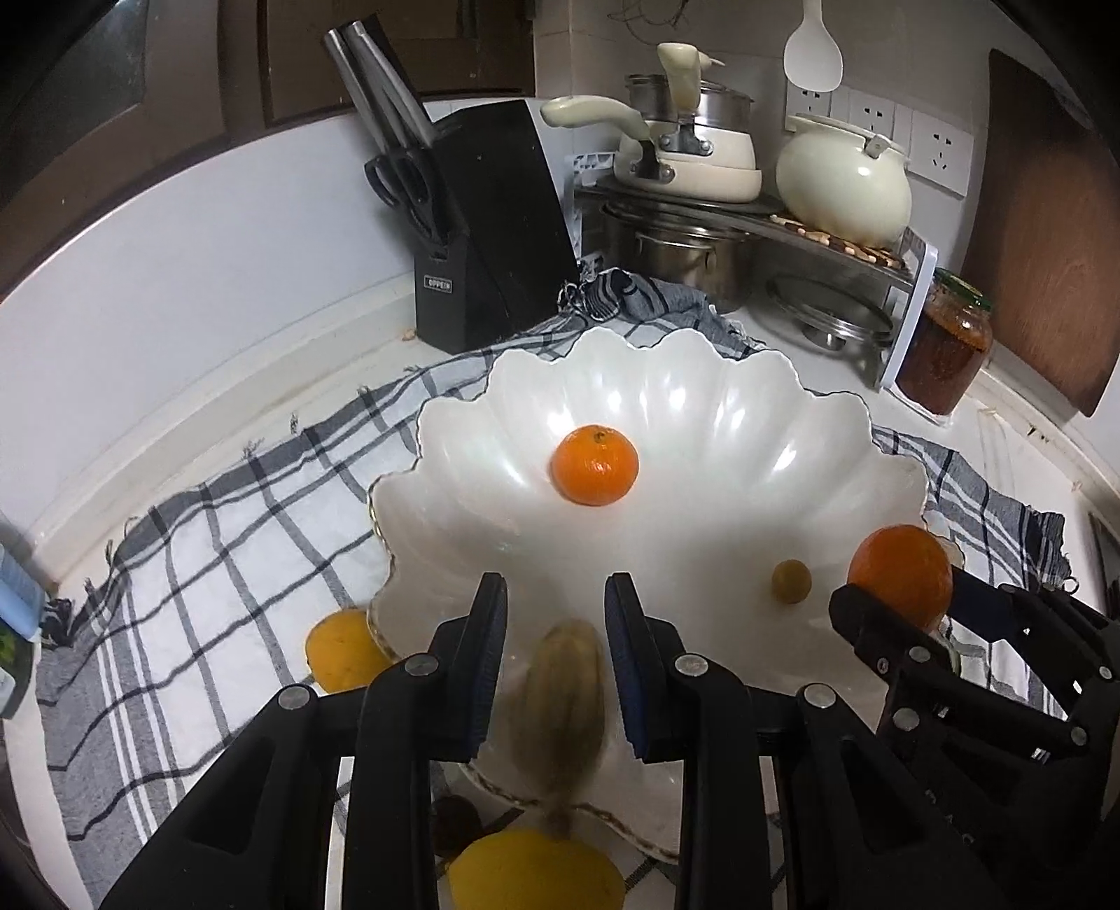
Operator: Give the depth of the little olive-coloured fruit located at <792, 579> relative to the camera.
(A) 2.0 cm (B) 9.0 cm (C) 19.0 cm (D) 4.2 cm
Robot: (C)
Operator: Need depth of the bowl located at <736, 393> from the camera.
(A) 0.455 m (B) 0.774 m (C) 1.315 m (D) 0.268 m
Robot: (D)
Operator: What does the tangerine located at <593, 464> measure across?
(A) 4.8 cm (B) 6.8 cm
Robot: (A)
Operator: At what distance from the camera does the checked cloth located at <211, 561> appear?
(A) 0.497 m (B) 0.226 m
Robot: (B)
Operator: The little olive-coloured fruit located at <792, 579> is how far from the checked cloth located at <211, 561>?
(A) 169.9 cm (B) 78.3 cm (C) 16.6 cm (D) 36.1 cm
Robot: (D)
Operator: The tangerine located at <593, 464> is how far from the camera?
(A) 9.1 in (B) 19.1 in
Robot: (A)
